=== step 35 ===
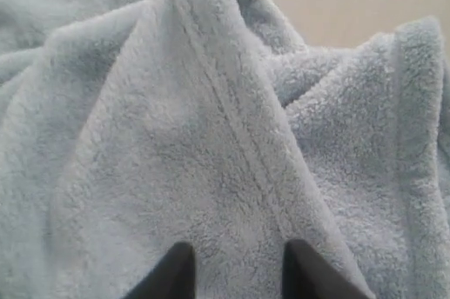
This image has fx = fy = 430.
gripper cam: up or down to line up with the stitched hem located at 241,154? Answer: Up.
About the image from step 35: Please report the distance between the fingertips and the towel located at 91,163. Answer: 0.118 meters.
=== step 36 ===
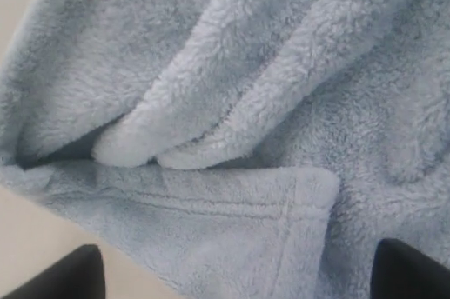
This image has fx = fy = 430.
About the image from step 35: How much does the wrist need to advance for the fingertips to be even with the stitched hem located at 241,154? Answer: 0.095 meters.
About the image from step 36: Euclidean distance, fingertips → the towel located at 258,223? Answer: 0.085 meters.
